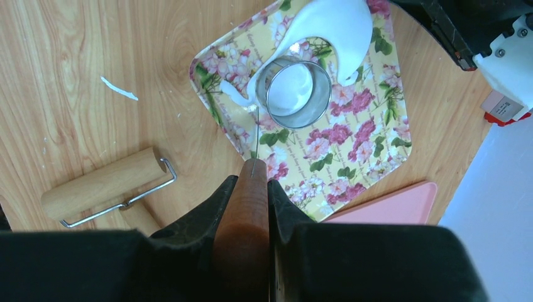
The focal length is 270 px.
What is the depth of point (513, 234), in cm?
48.4
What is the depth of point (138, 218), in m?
0.28
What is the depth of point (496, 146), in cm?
49.8
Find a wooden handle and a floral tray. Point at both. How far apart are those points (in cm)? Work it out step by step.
Wooden handle: pixel (137, 169), depth ≈ 25.0 cm
Floral tray: pixel (328, 158), depth ≈ 36.5 cm
Offset across the image ≈ 20.5 cm
Depth offset = 36.5 - 25.0 = 11.5 cm
Straight-line distance = √(offset across the image² + depth offset²) = √(20.5² + 11.5²) = 23.5 cm
